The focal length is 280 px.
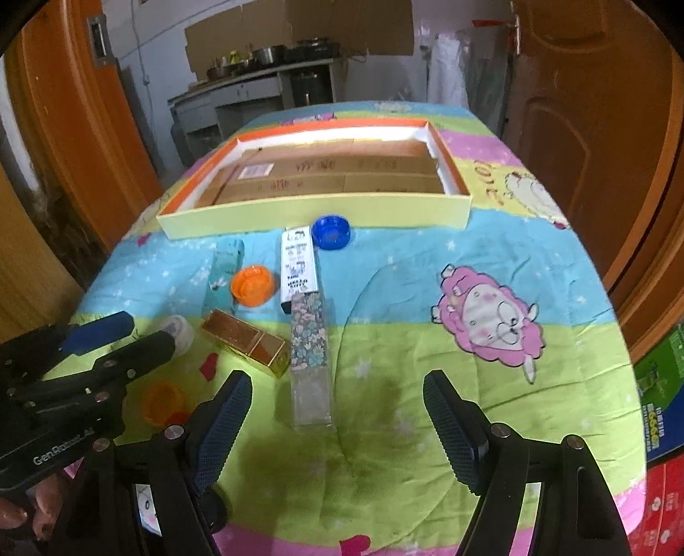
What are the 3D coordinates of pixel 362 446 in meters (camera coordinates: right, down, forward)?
(0.010, 0.082, 0.119)

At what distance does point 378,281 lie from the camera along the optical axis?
19.0 centimetres

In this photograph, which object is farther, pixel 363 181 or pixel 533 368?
pixel 363 181

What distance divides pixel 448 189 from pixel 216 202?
0.253 meters

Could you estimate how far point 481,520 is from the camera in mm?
38

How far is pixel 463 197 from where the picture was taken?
0.198 meters

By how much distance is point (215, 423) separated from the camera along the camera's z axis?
0.076 meters

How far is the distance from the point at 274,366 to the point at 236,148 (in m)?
0.381

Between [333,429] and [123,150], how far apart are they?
1.380ft

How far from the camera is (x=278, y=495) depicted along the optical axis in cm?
10.4

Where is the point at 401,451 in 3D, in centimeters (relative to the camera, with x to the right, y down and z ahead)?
(2.9, 8.3, 11.5)

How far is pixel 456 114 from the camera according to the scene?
502mm

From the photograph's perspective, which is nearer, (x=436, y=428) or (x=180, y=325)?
(x=436, y=428)

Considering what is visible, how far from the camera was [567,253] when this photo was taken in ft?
0.639

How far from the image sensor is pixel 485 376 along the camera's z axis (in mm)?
136

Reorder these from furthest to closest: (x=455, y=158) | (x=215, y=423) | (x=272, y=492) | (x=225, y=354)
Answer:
(x=455, y=158)
(x=225, y=354)
(x=272, y=492)
(x=215, y=423)

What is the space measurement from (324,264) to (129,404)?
0.595 feet

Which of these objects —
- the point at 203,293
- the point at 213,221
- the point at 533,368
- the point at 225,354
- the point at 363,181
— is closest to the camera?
the point at 533,368

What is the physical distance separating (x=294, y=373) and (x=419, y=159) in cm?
28.5

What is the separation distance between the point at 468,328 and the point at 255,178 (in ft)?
0.929

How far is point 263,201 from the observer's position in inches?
8.70

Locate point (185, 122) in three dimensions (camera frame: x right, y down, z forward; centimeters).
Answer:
(-113.9, -117.4, 159.1)

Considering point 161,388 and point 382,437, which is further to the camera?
point 161,388
